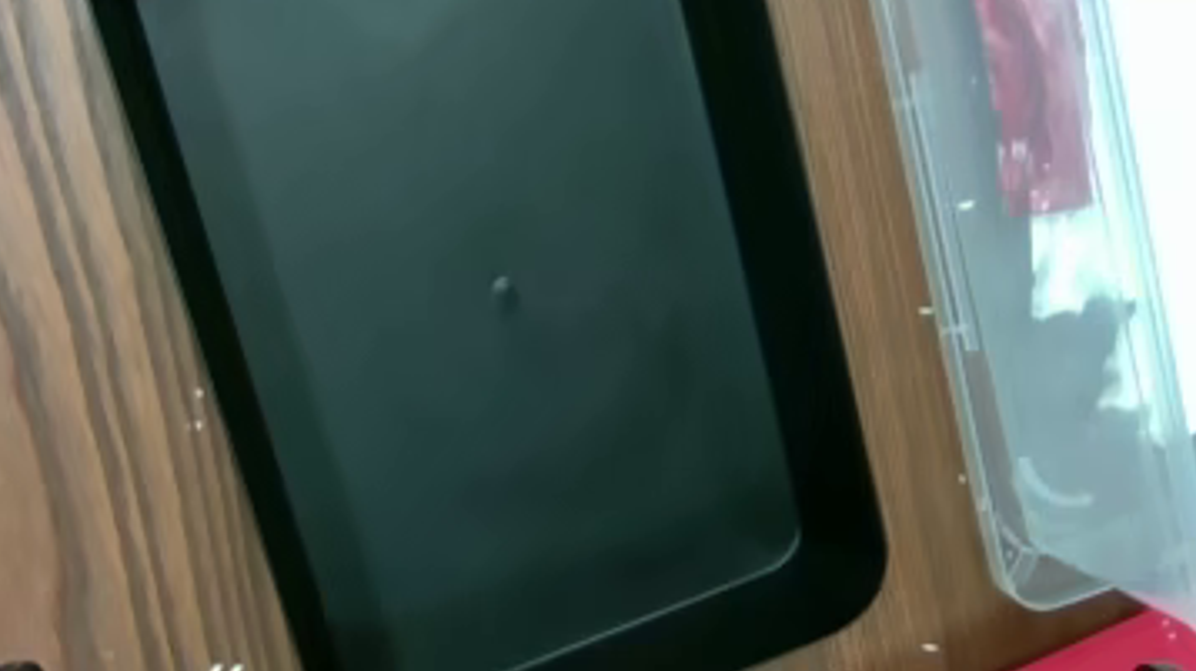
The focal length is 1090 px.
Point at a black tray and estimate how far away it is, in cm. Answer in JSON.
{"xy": [429, 8], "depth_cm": 34.0}
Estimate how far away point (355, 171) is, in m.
0.337
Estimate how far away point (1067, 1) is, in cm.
30.5
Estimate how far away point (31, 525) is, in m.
0.315
